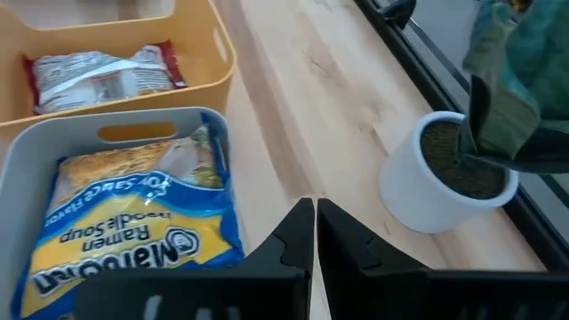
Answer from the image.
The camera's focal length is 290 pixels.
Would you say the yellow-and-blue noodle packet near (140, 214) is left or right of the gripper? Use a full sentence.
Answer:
Horizontally, the yellow-and-blue noodle packet near (140, 214) is offset from the gripper to the left.
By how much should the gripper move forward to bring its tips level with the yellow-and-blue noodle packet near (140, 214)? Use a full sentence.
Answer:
In the pointing direction, the distance still to close between the jaws and the yellow-and-blue noodle packet near (140, 214) is 5.1 cm.
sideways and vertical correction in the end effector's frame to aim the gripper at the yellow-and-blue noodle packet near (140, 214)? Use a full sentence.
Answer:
The alignment correction needed for the yellow-and-blue noodle packet near (140, 214) in the gripper's own frame is 9.7 cm to the left and 3.3 cm down.
